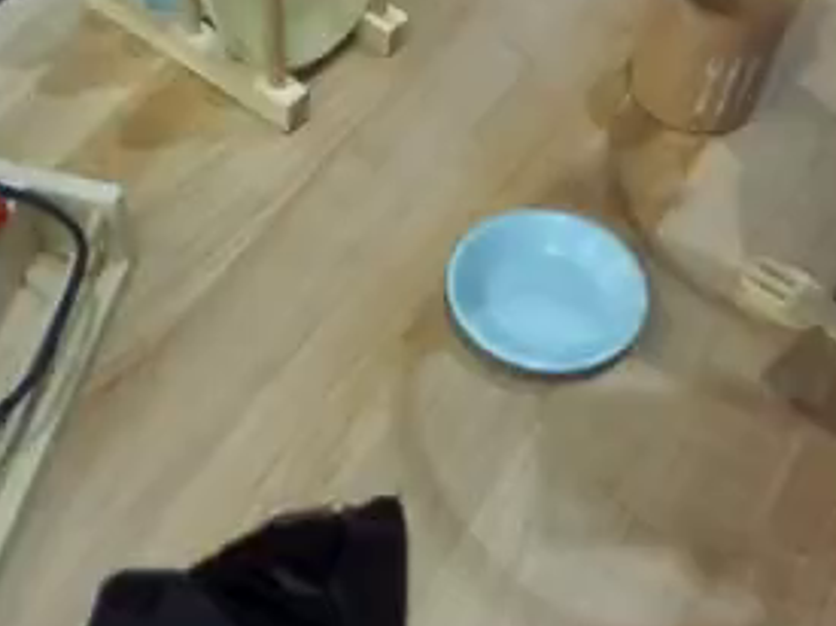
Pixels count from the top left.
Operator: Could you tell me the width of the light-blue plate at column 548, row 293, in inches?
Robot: The span of the light-blue plate at column 548, row 293 from edge to edge is 3.2 in.
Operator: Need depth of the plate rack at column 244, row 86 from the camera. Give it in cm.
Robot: In this image, the depth of the plate rack at column 244, row 86 is roughly 47.6 cm.
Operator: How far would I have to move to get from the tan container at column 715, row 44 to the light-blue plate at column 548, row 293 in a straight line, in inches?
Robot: A straight line from the tan container at column 715, row 44 to the light-blue plate at column 548, row 293 would be 5.0 in long.
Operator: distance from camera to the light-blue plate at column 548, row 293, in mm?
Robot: The estimated depth of the light-blue plate at column 548, row 293 from the camera is 442 mm.
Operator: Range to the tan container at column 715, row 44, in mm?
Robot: The depth of the tan container at column 715, row 44 is 458 mm.
